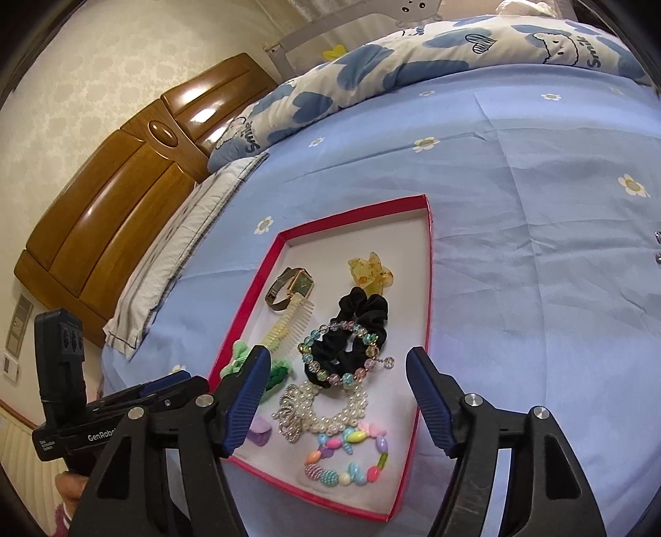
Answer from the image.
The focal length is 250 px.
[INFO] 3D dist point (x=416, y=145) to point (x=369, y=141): 12.6 centimetres
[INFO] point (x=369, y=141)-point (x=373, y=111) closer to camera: point (x=369, y=141)
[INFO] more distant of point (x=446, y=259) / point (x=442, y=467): point (x=446, y=259)
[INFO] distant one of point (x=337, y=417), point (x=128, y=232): point (x=128, y=232)
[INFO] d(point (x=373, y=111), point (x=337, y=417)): 68.8 centimetres
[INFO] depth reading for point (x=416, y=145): 35.7 centimetres
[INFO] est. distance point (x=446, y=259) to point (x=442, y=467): 17.5 centimetres
